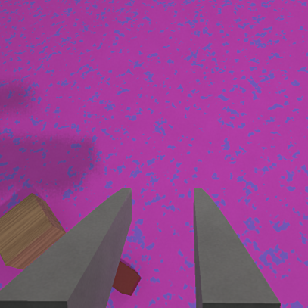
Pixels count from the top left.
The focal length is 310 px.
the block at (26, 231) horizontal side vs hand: left
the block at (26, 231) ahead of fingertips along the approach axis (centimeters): 10.9
